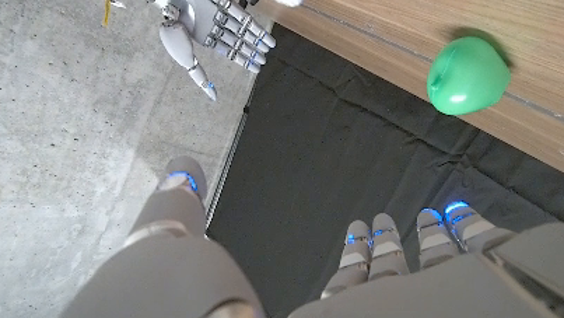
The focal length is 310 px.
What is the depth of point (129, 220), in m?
1.175
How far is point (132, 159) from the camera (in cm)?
105.0
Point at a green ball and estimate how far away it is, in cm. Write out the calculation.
Location: (468, 81)
Edge pixels: (440, 53), (491, 104)
Apparent span = sqrt((491 - 440)^2 + (104 - 53)^2) = 72 px
True span ≈ 7.1 cm
Depth = focal length * true span / apparent span = 310 * 7.1 / 72 = 30.6 cm
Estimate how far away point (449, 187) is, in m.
0.763
